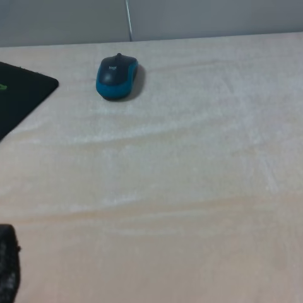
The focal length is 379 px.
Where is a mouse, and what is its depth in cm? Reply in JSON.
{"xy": [115, 76], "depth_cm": 54.7}
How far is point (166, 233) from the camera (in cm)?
40.7
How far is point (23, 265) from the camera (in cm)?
39.7
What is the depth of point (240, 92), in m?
0.55
